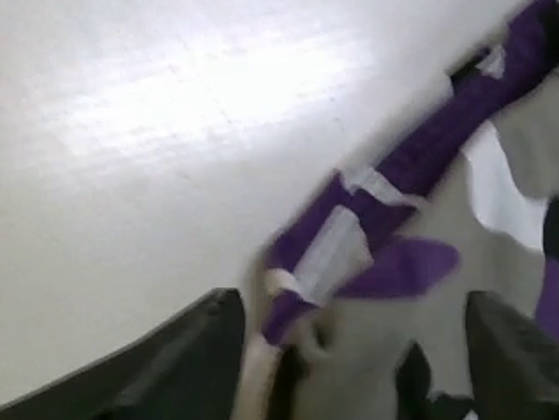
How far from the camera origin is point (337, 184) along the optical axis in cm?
21.8

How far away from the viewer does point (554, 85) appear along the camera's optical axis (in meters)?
0.191

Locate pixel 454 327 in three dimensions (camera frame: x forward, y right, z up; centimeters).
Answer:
(18.0, 4.7, -3.2)

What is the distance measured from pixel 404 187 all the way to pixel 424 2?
0.074 metres

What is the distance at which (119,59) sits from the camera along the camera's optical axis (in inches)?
8.27

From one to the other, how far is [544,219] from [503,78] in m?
0.054

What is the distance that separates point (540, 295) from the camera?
0.623 ft

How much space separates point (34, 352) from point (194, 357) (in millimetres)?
94

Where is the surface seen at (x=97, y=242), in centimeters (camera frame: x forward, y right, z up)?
(20.2, -5.0, -0.9)

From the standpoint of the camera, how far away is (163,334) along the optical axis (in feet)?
0.386

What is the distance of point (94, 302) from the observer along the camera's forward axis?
200 mm

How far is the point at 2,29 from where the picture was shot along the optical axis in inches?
7.96

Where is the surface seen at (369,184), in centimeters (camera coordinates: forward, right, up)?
(21.6, 2.8, 0.8)

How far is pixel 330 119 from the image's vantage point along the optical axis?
0.227 m

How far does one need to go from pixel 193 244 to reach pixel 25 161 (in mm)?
50

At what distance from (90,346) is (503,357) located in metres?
0.128

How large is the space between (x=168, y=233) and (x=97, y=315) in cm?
3.0

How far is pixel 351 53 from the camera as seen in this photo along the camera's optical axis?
0.762ft
